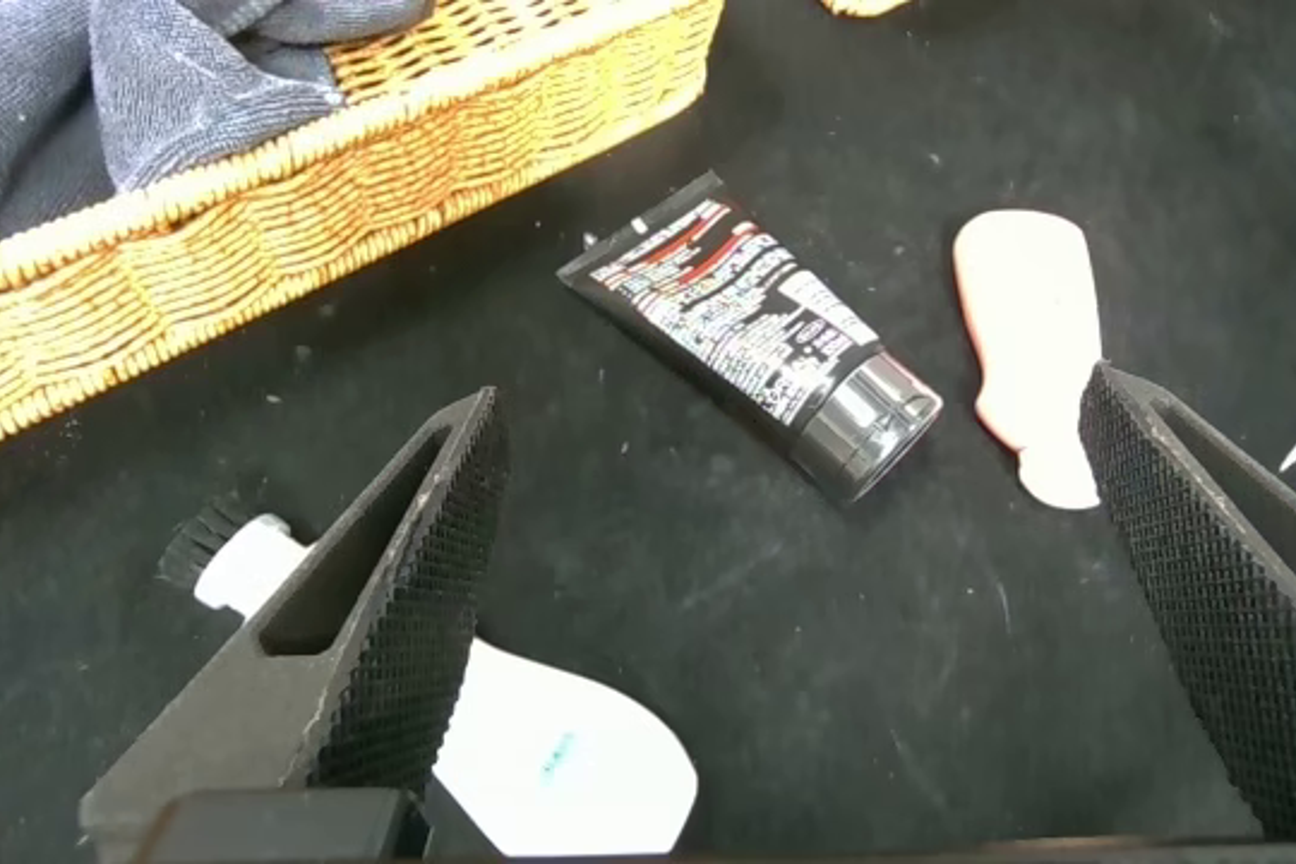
To grasp the dark printed tube, the gripper must open about 5.2 cm.
The depth of the dark printed tube is 26.3 cm.
